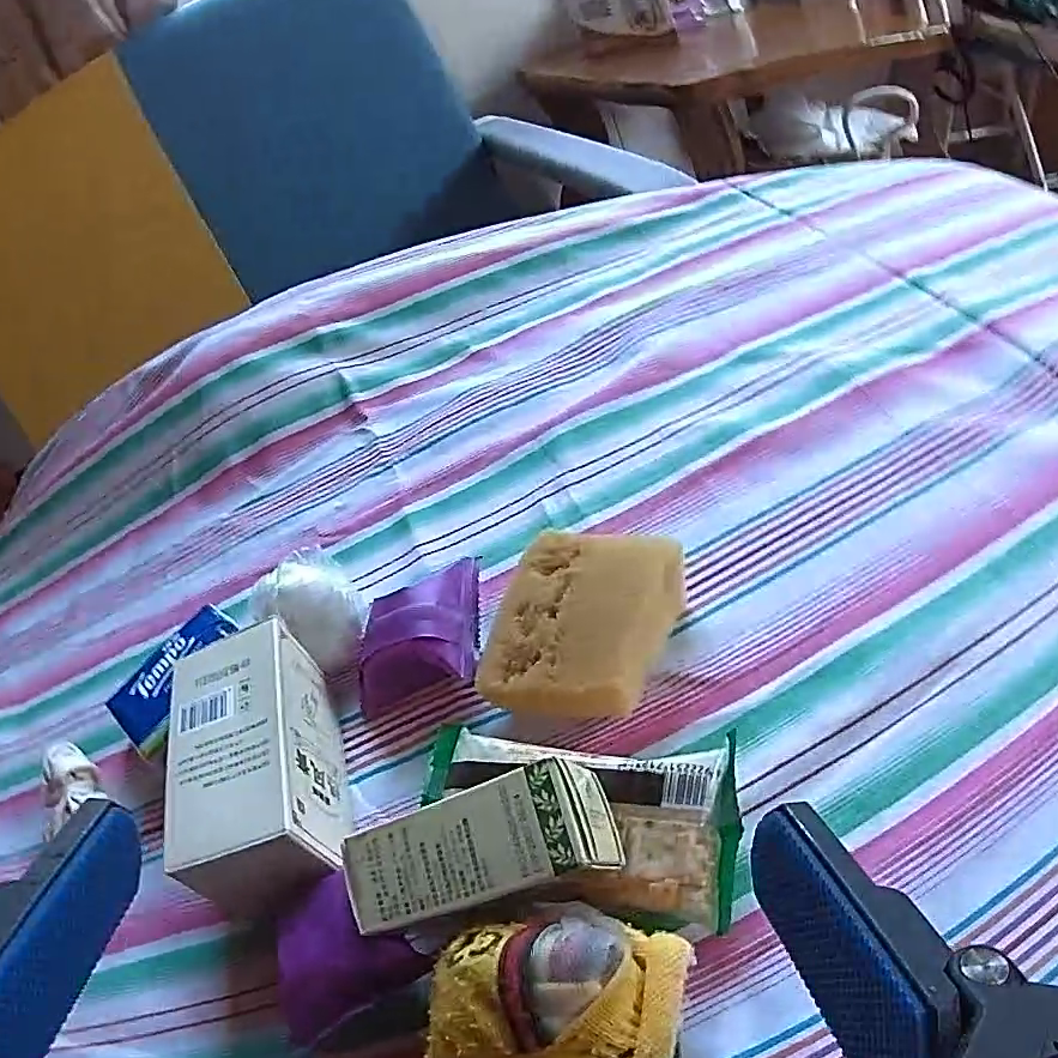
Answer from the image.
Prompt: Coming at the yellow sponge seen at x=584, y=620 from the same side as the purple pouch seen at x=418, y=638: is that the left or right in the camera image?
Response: left

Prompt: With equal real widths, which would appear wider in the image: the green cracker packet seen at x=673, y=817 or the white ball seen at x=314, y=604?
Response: the green cracker packet

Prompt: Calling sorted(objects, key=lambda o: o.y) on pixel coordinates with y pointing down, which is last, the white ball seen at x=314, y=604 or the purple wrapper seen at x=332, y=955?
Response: the purple wrapper

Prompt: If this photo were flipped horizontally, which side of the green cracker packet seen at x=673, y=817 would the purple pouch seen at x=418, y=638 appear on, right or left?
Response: right

